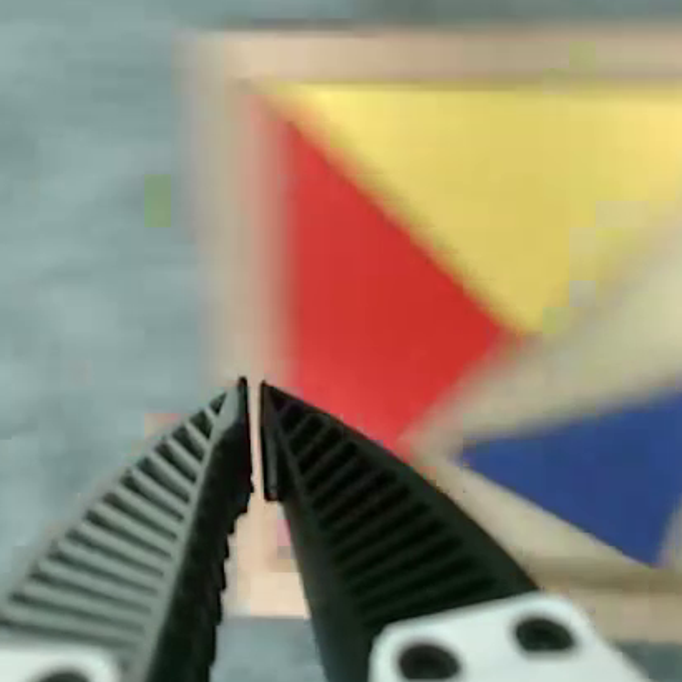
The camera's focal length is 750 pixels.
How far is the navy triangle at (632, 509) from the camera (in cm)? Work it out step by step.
Actual size ≈ 3.5 cm
Edges: (606, 409), (647, 563)
Apparent size = √((647 − 606)² + (563 − 409)²) = 159 px
Distance from the camera = focal length × actual size / apparent size = 750 × 3.5 / 159 = 16.5 cm
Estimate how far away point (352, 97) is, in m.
0.15
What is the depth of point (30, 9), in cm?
16.2
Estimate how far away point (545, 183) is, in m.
0.15
